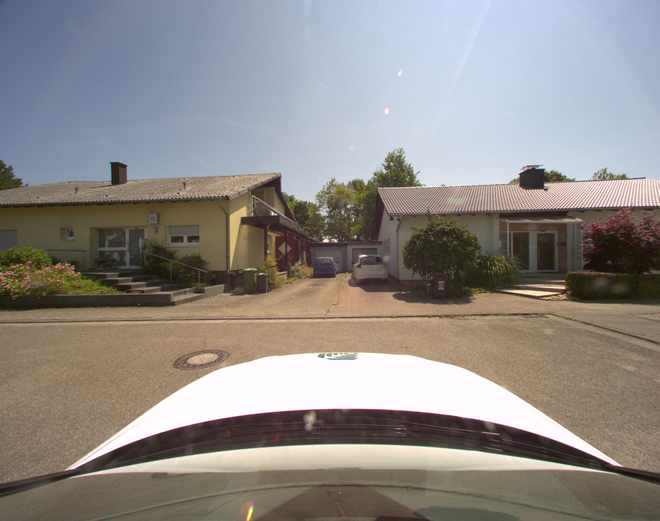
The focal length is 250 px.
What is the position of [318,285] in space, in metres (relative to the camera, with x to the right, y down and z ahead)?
(-0.86, 1.39, 13.16)

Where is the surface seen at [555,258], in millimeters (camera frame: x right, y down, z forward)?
(11086, -24, 12383)

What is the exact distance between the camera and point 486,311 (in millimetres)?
6804

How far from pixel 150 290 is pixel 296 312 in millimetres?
5475

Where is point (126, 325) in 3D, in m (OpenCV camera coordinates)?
(-4.86, 1.54, 5.77)

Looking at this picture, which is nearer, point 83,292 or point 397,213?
point 83,292

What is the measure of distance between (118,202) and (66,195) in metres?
5.58

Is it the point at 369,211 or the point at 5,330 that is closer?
the point at 5,330

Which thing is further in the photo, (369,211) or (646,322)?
(369,211)

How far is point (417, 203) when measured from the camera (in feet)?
45.1

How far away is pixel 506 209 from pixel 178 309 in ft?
46.4

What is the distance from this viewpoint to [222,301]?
865cm

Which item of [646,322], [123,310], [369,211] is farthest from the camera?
[369,211]

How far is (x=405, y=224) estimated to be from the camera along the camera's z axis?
42.3ft

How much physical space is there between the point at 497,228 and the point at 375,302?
26.7 feet

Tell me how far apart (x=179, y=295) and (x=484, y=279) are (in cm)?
1227

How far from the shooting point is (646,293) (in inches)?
337

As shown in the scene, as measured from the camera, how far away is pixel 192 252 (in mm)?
11351

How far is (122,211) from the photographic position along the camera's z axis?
11590 millimetres

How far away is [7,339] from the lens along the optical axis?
473cm

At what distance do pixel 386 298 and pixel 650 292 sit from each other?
8913mm

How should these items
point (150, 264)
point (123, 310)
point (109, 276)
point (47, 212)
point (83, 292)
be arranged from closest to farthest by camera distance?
1. point (123, 310)
2. point (83, 292)
3. point (109, 276)
4. point (150, 264)
5. point (47, 212)

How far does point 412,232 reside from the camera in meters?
10.3
